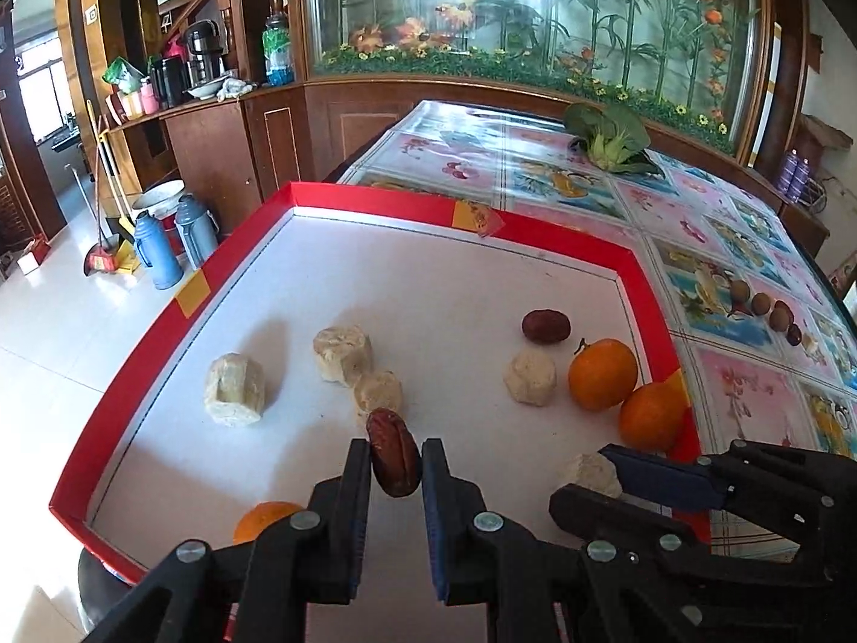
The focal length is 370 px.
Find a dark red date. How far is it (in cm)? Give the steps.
Location: (395, 459)
Opposite edges: (386, 407), (403, 497)
Size in pixels = √((403 - 386)² + (497 - 407)²) = 92 px
Physical size ≈ 3.1 cm
Depth = focal length · physical size / size in pixels = 370 · 3.1 / 92 = 12.5 cm
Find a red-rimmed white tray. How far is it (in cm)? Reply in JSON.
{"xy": [636, 275], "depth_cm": 20.1}
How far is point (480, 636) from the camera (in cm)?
9.7
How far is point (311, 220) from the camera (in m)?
0.251
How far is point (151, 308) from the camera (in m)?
1.297
